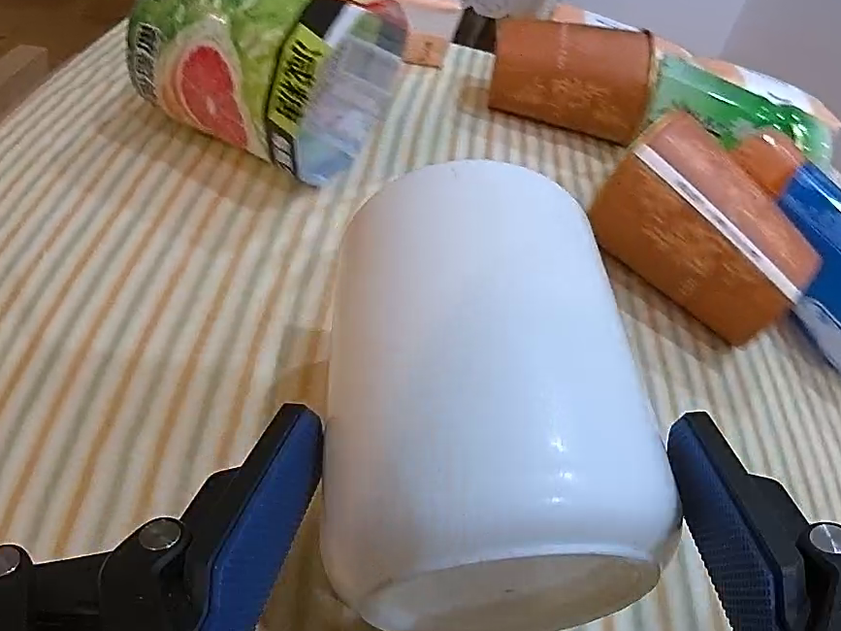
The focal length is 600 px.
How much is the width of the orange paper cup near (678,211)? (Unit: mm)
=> For the orange paper cup near (678,211), the width is 58 millimeters.
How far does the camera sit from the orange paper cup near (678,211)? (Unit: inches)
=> From the lens, the orange paper cup near (678,211) is about 8.5 inches away.
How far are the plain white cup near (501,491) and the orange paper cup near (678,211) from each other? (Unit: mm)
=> The plain white cup near (501,491) and the orange paper cup near (678,211) are 157 millimeters apart.
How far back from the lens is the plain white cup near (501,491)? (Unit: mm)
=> The plain white cup near (501,491) lies at roughly 84 millimeters from the camera.
